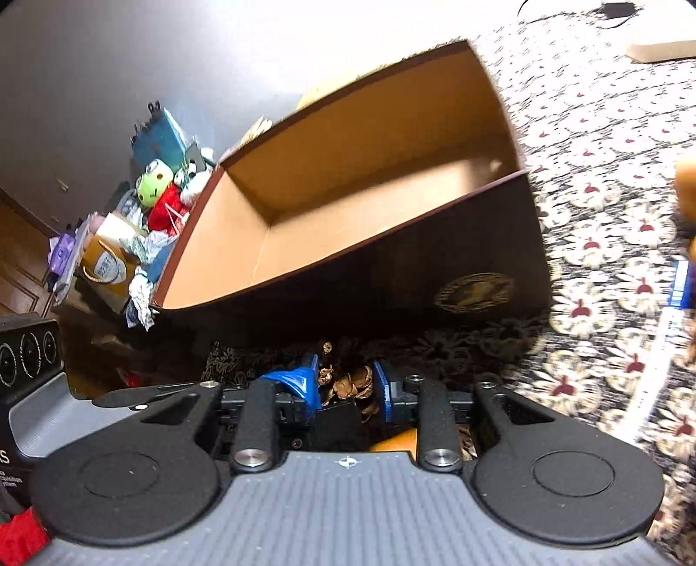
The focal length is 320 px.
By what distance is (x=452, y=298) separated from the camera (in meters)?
0.171

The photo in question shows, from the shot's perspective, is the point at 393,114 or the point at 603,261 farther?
the point at 393,114

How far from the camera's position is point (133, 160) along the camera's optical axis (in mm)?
893

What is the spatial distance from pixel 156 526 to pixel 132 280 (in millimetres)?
896

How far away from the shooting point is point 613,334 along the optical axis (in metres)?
0.143

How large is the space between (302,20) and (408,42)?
218mm

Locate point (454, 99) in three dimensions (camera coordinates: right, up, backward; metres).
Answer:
(0.100, 0.171, -0.255)

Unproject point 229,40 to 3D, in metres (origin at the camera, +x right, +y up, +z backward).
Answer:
(-0.263, 0.543, -0.538)

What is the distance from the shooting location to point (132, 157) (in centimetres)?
88.3

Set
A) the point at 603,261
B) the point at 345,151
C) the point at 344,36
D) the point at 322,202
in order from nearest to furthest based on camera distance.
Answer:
the point at 603,261
the point at 345,151
the point at 322,202
the point at 344,36

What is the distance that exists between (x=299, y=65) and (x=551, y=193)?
61.2 centimetres

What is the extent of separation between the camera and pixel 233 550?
0.032m

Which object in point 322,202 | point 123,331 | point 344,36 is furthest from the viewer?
point 123,331

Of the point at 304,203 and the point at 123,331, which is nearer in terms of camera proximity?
the point at 304,203

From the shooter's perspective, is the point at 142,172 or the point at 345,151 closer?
the point at 345,151

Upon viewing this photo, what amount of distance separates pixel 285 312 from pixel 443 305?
100 mm

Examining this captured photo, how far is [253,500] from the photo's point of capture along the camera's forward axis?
44mm

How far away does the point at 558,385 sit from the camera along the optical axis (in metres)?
0.151

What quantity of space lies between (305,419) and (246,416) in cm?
3.0

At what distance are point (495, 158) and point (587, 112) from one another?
121 millimetres

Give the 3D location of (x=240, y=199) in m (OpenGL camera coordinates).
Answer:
(-0.136, 0.107, -0.387)

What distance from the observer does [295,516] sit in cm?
4.1

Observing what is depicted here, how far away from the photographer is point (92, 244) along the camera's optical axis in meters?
0.642
